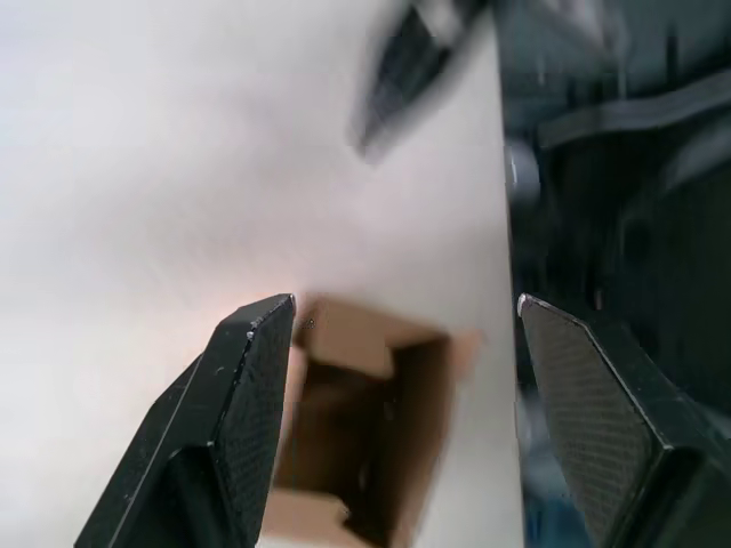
Which is further off, the spot at pixel (505, 521) or the spot at pixel (626, 476)?
the spot at pixel (505, 521)

depth from camera for the spot at pixel (593, 377)
Use m.
0.072 metres

Say the depth of the spot at pixel (223, 344). Use m.
0.072 metres

How far is the spot at pixel (589, 530) from me, looking through this camera? Use m.
0.072 metres

distance from camera to the spot at pixel (257, 501)? Use m.
0.073 metres

Tell me the distance from the viewpoint to the spot at pixel (592, 345). Use m.
0.072 metres

